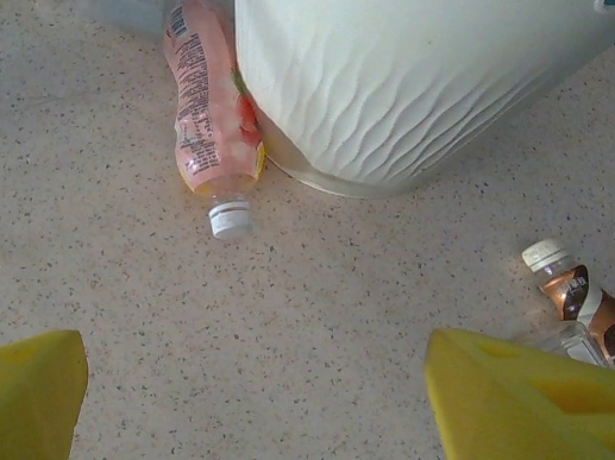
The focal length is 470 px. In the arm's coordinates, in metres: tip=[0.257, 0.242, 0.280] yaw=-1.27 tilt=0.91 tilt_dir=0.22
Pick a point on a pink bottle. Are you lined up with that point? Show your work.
Pink bottle: at (208, 109)
Going straight down, the gripper lands at: (216, 386)
Gap right in the image ≈ -0.013 m
Gap up in the image ≈ 0.190 m
Image right, in the arm's axes = (cos(yaw), sin(yaw)) = (cos(-1.27), sin(-1.27)) = (0.296, -0.955)
Image up, in the arm's axes = (-sin(yaw), cos(yaw)) = (0.955, 0.296)
Move = gap right × image right + gap up × image up = -0.013 × (0.296, -0.955) + 0.190 × (0.955, 0.296) = (0.178, 0.069) m
New position = tip + move = (0.257, 0.242) + (0.178, 0.069) = (0.435, 0.311) m
Distance to move = √(0.178² + 0.069²) = 0.191 m
Lined up (within 0.02 m)? 0.191 ≥ 0.02, so no
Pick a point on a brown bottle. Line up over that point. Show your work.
Brown bottle: at (579, 300)
Going straight down, the gripper lands at: (216, 386)
Gap right in the image ≈ 0.269 m
Gap up in the image ≈ 0.058 m
Image right, in the arm's axes = (cos(yaw), sin(yaw)) = (cos(-1.27), sin(-1.27)) = (0.296, -0.955)
Image up, in the arm's axes = (-sin(yaw), cos(yaw)) = (0.955, 0.296)
Move = gap right × image right + gap up × image up = 0.269 × (0.296, -0.955) + 0.058 × (0.955, 0.296) = (0.135, -0.240) m
New position = tip + move = (0.257, 0.242) + (0.135, -0.240) = (0.392, 0.002) m
Distance to move = √(0.135² + (-0.240)²) = 0.275 m
Lined up to begin with (within 0.02 m)? 0.275 ≥ 0.02, so no
